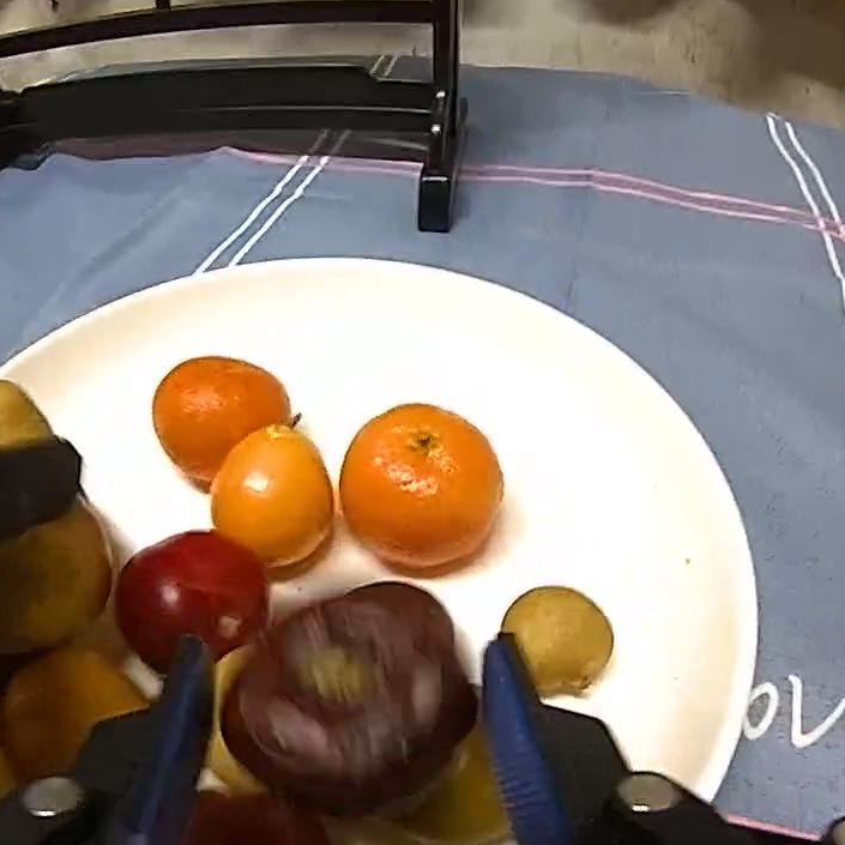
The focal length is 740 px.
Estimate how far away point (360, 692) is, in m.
0.104
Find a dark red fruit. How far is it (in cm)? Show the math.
Position in the image: (352, 700)
Opposite edges: (228, 747), (464, 672)
Apparent span = sqrt((464 - 228)^2 + (747 - 672)^2) = 248 px
Real span ≈ 3.8 cm
Distance from the camera = focal length * real span / apparent span = 740 * 3.8 / 248 = 11.3 cm
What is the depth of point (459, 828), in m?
0.140
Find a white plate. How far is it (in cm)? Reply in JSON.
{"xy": [604, 430], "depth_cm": 22.1}
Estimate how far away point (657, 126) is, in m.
0.420
